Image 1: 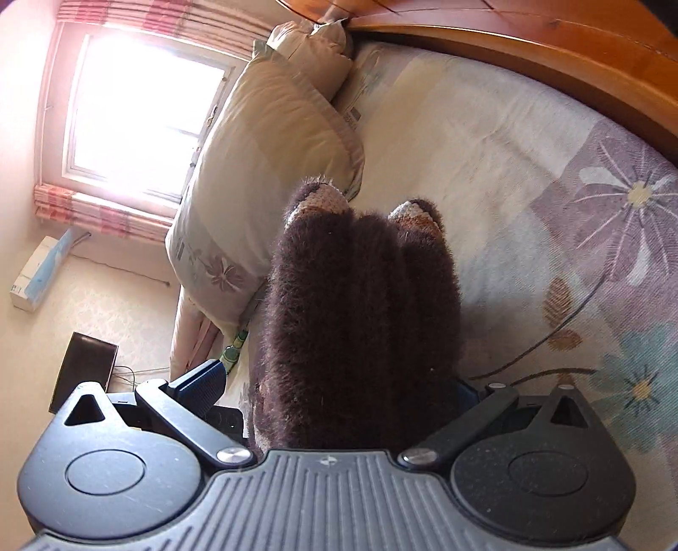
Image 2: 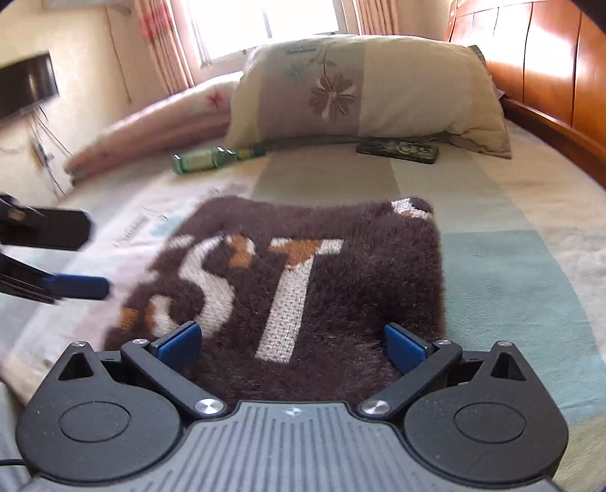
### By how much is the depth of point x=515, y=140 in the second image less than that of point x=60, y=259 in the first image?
1687 mm.

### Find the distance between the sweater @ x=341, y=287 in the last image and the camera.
170 mm.

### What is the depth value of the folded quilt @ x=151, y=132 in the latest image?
897 mm.

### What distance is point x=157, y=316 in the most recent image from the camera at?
176 mm.

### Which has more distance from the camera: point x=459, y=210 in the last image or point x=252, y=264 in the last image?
Point x=459, y=210 in the last image.

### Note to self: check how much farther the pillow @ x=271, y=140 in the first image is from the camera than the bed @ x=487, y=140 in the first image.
234 mm.

